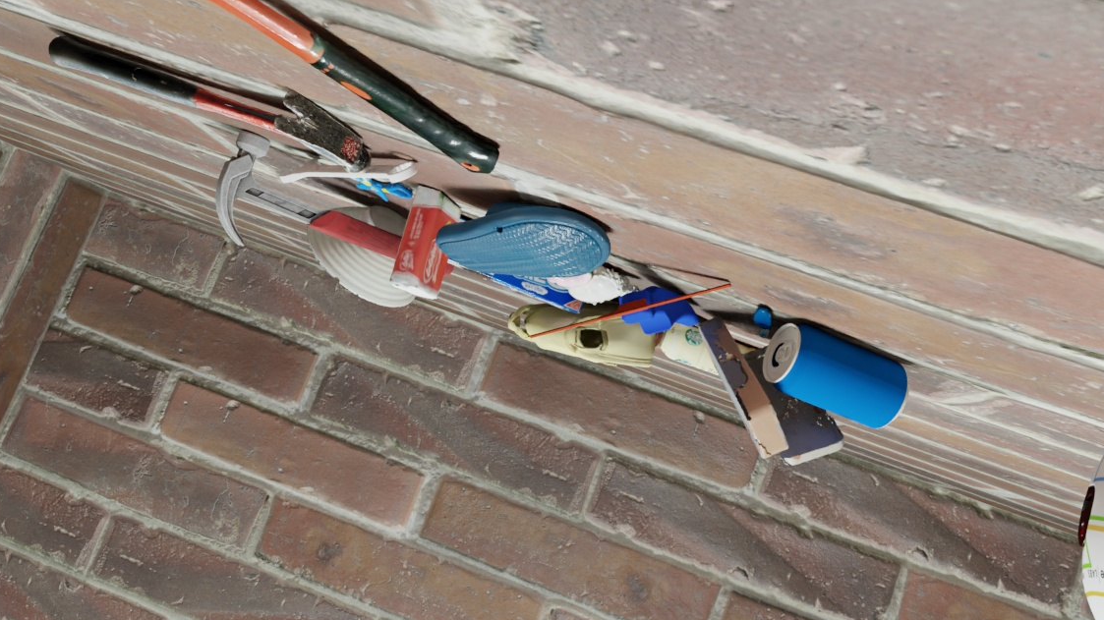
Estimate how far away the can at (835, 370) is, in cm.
99.1
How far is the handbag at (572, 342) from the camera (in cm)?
124.0
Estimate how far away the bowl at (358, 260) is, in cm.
123.3
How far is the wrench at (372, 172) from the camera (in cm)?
97.3
